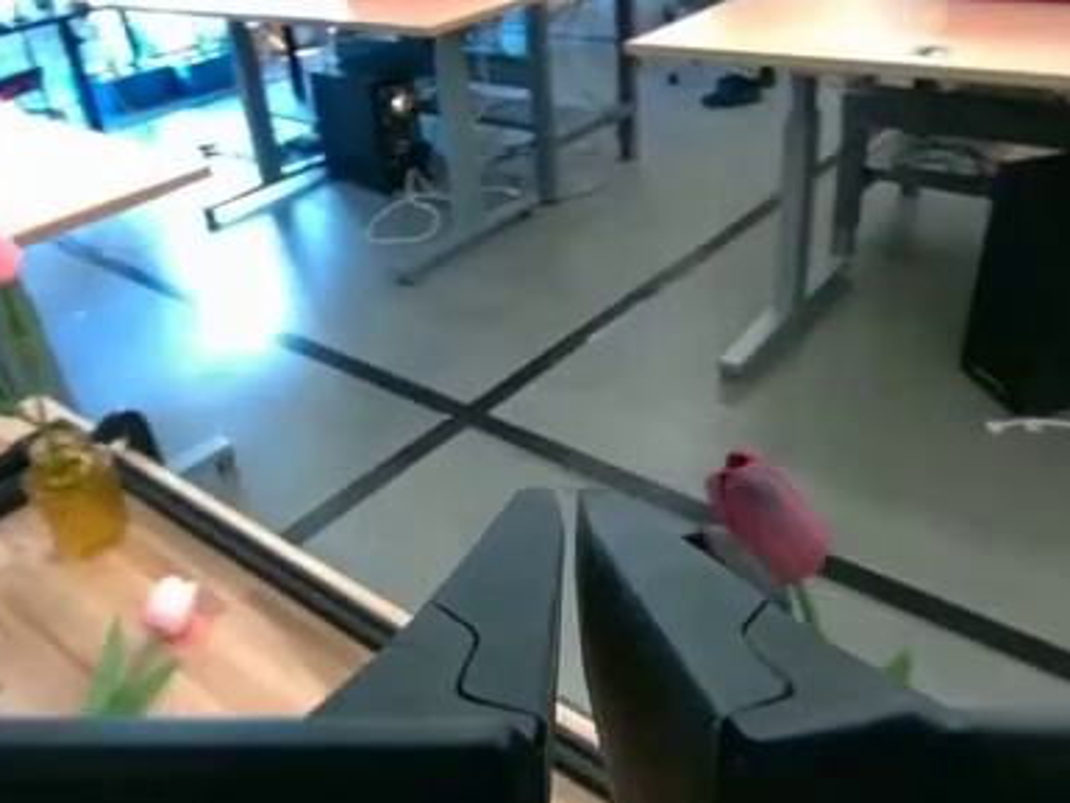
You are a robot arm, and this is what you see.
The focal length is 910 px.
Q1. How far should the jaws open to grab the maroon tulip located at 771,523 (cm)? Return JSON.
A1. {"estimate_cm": 2.4}

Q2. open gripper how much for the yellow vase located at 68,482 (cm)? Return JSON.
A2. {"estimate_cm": 6.7}

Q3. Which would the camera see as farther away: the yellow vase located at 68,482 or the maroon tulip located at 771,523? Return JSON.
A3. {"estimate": "yellow vase"}

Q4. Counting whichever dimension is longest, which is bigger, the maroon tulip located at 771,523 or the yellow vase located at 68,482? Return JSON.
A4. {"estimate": "yellow vase"}

